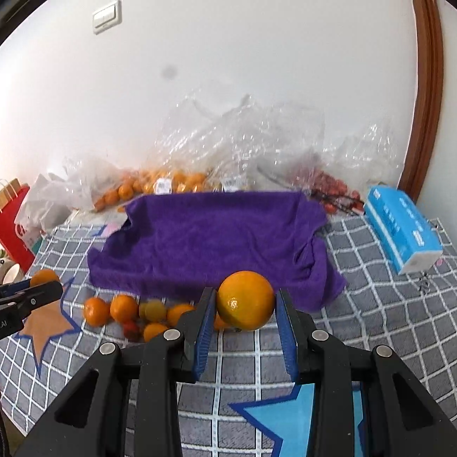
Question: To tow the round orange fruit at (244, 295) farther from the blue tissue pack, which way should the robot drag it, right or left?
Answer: left

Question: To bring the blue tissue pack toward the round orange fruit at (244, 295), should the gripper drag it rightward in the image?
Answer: no

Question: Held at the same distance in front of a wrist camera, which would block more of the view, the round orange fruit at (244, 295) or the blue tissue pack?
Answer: the blue tissue pack

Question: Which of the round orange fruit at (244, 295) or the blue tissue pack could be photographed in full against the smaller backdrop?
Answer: the round orange fruit

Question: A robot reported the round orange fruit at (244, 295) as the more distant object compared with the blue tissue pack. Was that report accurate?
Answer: no

